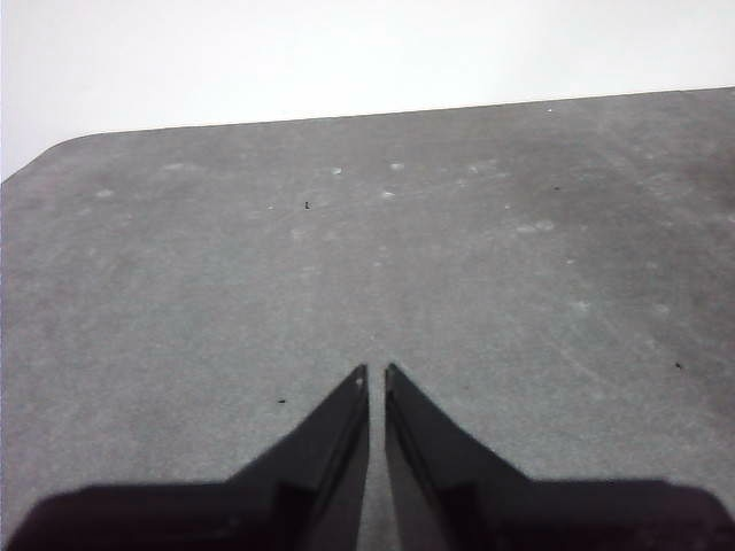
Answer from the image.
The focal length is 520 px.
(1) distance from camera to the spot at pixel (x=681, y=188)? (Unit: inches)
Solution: 18.6 inches
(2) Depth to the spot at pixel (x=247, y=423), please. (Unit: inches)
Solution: 10.7 inches
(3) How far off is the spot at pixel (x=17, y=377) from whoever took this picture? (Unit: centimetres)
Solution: 31.1 centimetres
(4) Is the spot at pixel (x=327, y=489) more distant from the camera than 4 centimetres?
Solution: yes
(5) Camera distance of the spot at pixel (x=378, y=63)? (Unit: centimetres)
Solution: 67.8 centimetres
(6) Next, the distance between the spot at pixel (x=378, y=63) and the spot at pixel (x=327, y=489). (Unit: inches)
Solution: 26.5 inches
